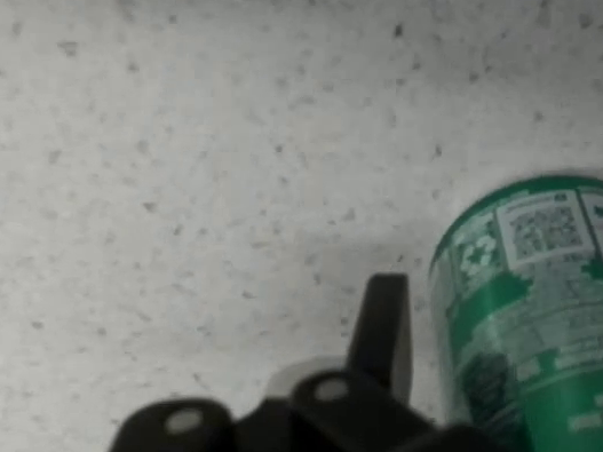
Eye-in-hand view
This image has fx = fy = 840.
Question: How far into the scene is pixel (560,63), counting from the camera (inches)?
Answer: Roughly 6.7 in

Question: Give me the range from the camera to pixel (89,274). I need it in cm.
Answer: Roughly 20.8 cm

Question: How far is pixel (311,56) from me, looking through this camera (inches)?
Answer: Roughly 6.9 in

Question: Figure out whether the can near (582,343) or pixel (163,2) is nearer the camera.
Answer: The can near (582,343)

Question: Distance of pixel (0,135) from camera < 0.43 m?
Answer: Yep

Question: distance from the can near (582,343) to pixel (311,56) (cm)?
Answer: Roughly 8.0 cm

